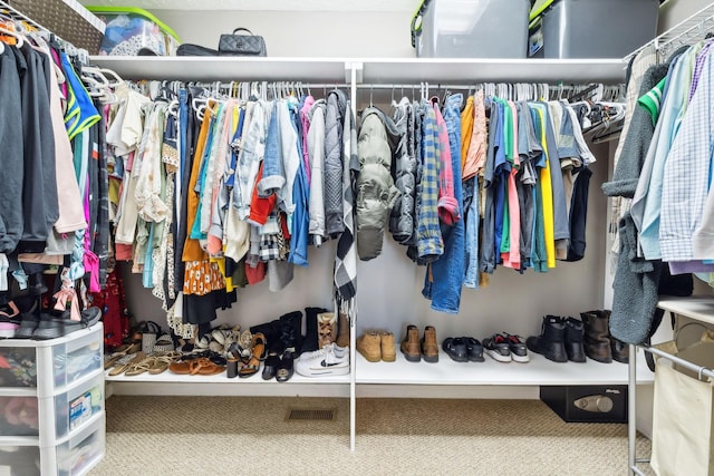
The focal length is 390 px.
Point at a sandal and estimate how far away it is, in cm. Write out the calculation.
Location: (196, 367)
Endpoints: (169, 367), (224, 368)
Apparent size = √((224 − 169)² + (368 − 367)²) = 55 px
Actual size ≈ 26.1 cm
Distance = focal length × actual size / apparent size = 390 × 26.1 / 55 = 185.1 cm
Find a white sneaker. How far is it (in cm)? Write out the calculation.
Location: (324, 361)
Endpoints: (295, 368), (348, 357)
Apparent size = √((348 − 295)² + (368 − 357)²) = 54 px
Actual size ≈ 25.4 cm
Distance = focal length × actual size / apparent size = 390 × 25.4 / 54 = 183.4 cm
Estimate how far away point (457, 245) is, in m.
1.643
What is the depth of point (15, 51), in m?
1.294
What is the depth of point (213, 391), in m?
2.169
